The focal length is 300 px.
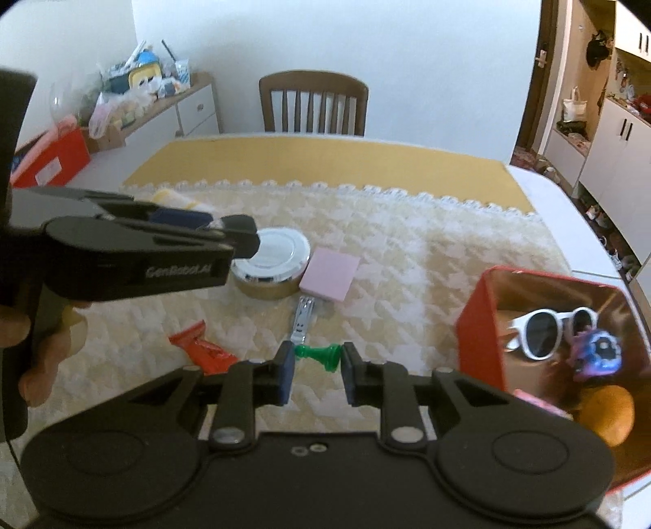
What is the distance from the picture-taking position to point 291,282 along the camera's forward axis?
0.26 m

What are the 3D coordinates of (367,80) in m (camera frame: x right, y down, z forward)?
(0.178, -0.739, 0.949)

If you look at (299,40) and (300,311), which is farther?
(299,40)

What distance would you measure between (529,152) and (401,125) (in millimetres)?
2197

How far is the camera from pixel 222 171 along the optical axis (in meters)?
0.43

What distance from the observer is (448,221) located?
0.34m

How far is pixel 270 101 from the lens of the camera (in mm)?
1025

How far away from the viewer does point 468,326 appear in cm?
21.4

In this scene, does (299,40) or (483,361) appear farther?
(299,40)

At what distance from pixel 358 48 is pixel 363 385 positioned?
1.16 m

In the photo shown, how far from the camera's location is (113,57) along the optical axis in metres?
0.71

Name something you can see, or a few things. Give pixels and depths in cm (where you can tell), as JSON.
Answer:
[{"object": "orange", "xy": [606, 412]}, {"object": "nail clipper", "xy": [301, 320], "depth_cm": 24.7}, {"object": "pink notepad", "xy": [329, 274], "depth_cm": 26.0}, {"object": "purple toy", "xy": [598, 352]}, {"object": "red tin box", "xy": [476, 330], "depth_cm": 19.8}, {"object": "wooden chair", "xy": [313, 101], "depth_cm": 100.9}]

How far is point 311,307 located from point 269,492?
0.21 meters

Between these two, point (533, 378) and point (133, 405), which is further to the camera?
point (533, 378)

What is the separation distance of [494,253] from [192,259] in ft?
1.02

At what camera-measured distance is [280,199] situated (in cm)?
37.1

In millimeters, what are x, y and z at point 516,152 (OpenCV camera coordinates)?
(1858, -1183, 2228)

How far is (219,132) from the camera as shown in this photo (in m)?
1.16
